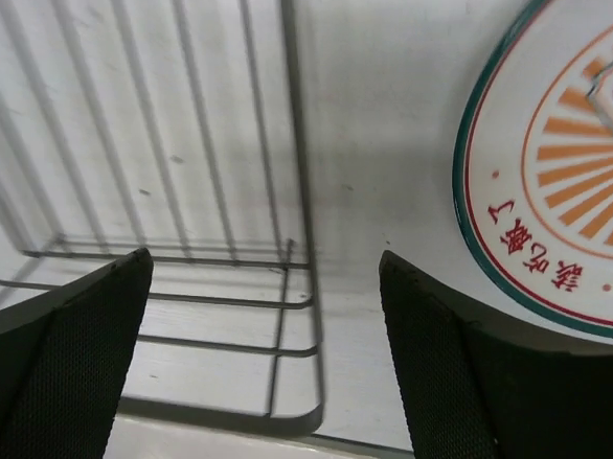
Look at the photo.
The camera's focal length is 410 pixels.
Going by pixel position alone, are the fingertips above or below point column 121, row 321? Above.
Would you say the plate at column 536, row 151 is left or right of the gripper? Right.
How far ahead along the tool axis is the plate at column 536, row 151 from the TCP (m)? 0.060m.
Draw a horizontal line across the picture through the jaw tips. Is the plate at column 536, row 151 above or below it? Above.
